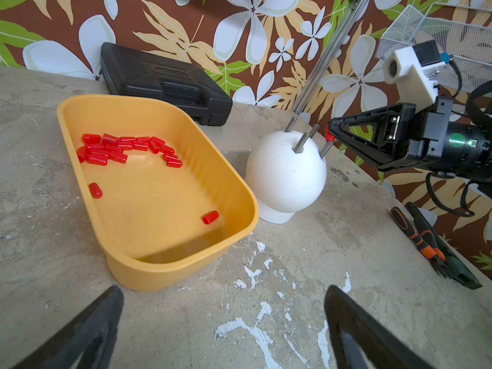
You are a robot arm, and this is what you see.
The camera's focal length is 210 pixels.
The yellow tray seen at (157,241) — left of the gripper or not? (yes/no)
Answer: yes
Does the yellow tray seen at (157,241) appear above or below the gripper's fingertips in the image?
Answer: above
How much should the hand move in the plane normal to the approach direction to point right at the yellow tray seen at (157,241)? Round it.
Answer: 8 centimeters to the left, 7 centimeters down
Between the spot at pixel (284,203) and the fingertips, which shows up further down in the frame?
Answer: the fingertips
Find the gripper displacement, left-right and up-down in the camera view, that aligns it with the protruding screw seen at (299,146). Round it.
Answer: 10 centimeters to the right, 0 centimeters up
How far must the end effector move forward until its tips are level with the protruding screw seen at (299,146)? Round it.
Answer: approx. 20 centimeters
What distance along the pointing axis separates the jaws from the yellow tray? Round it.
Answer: approx. 11 centimeters
